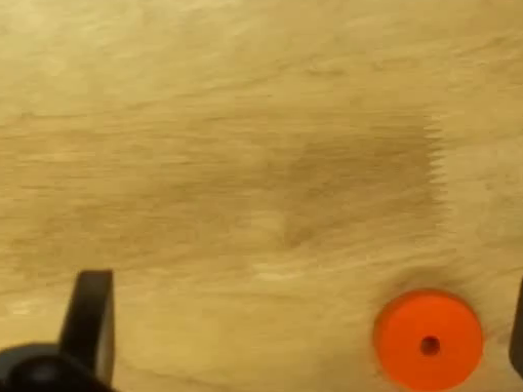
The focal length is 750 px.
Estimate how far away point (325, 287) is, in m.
0.278
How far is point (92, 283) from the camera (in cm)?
14.8
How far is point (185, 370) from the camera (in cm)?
28.7
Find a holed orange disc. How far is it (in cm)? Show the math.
Position in the image: (427, 326)
Edge pixels: (373, 340), (482, 340)
Size in the image = 482 - 373 = 109 px
Real size ~ 3.8 cm
Depth = focal length * real size / size in the image = 750 * 3.8 / 109 = 26.1 cm
